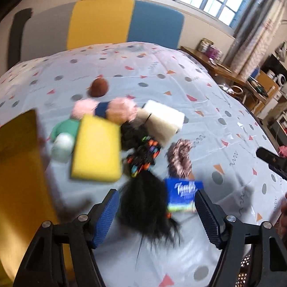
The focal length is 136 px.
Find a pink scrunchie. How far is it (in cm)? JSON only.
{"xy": [180, 157], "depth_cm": 25.6}
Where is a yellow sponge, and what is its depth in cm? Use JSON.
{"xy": [96, 152], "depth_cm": 17.3}
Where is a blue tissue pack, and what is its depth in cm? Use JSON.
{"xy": [182, 192], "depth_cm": 19.5}
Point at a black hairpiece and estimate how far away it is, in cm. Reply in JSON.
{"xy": [146, 205], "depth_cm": 16.0}
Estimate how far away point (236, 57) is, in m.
1.079
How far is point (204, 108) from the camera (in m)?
0.392
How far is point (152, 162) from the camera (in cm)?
21.4
